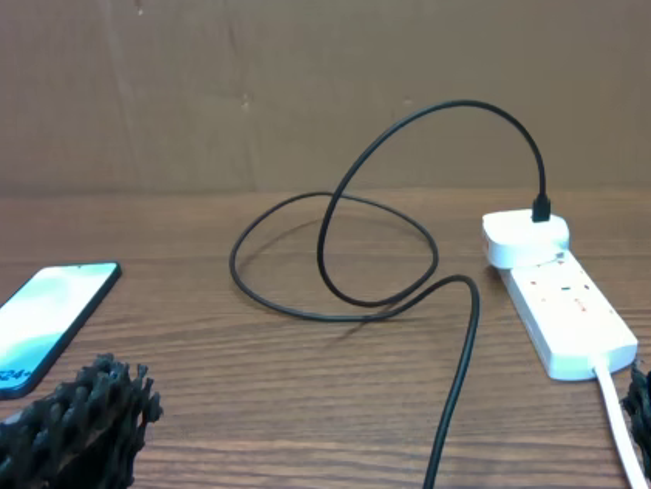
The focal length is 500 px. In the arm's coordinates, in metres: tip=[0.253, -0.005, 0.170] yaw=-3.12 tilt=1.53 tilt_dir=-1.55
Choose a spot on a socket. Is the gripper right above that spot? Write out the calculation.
Socket: pixel (569, 308)
Where the gripper would land: below the image
Error right in the image ≈ 0.122 m
Error up in the image ≈ 0.227 m
Image right, in the arm's axes = (cos(yaw), sin(yaw)) = (cos(-3.12), sin(-3.12)) = (-1.000, -0.022)
Image up, in the arm's axes = (-sin(yaw), cos(yaw)) = (0.022, -1.000)
Move = error right × image right + error up × image up = 0.122 × (-1.000, -0.022) + 0.227 × (0.022, -1.000) = (-0.117, -0.230) m
New position = tip + move = (0.253, -0.005) + (-0.117, -0.230) = (0.136, -0.235) m
Distance to move = √((-0.117)² + (-0.230)²) = 0.258 m
Lined up (within 0.02 m)? 0.258 ≥ 0.02, so no
